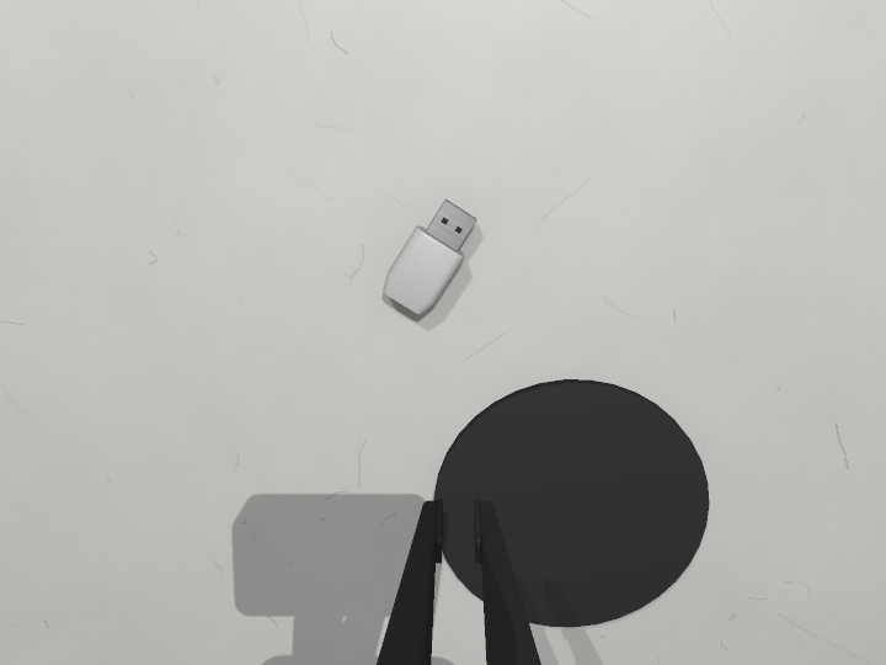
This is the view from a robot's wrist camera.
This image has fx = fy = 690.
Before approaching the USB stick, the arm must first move 1 centimetre left and 5 centimetres up.
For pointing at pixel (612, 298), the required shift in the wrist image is up.
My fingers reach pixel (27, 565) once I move 17 centimetres left, 7 centimetres down and 8 centimetres forward.
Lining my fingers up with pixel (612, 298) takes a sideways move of 5 centimetres right.
